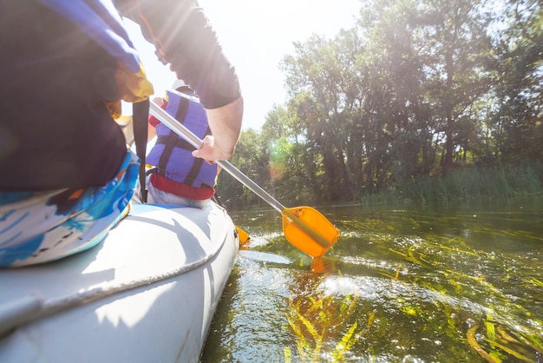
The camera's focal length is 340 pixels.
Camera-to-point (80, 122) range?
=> Approx. 85.9 centimeters.
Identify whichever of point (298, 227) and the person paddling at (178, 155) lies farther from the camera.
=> Point (298, 227).
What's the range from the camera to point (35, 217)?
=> Approx. 88.0 centimeters.
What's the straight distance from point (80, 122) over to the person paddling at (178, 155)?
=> Approx. 135.3 centimeters.
